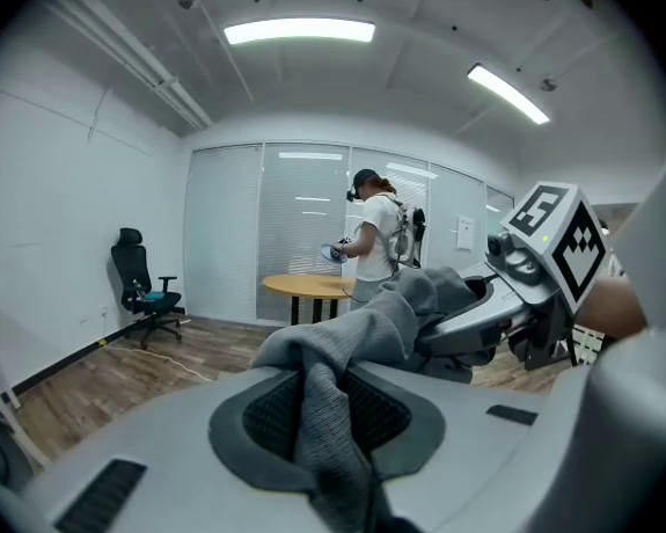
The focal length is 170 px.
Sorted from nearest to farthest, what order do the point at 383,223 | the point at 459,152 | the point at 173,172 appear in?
the point at 383,223
the point at 173,172
the point at 459,152

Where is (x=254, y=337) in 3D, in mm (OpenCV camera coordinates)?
(-873, 793, 1735)

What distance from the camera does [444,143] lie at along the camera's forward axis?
79.20 inches

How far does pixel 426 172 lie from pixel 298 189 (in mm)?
1683

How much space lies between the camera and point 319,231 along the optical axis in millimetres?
1990

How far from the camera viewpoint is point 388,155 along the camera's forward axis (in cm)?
198.4

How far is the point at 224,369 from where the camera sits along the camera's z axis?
3.750 feet

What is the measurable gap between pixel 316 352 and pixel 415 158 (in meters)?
2.644

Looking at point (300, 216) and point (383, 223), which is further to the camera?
point (300, 216)

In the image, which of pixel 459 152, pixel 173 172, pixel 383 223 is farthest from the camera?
pixel 459 152

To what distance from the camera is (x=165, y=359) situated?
99.6cm

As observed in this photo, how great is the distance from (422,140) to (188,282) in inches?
145.65

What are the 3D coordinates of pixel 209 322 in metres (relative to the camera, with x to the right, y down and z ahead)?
(-1.588, 0.713, 1.863)

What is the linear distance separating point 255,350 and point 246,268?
3.201 feet

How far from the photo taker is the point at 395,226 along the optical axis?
3.258 ft

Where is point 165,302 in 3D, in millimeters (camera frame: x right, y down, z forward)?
(-1652, 341, 1266)

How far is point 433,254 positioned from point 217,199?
9.342 feet

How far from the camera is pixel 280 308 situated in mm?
2053

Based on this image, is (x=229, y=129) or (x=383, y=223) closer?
(x=383, y=223)

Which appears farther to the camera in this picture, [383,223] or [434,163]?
[434,163]

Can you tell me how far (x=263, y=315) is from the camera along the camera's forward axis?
6.708 feet

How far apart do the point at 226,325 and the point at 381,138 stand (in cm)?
309.4

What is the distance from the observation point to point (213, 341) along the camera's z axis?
59.05 inches
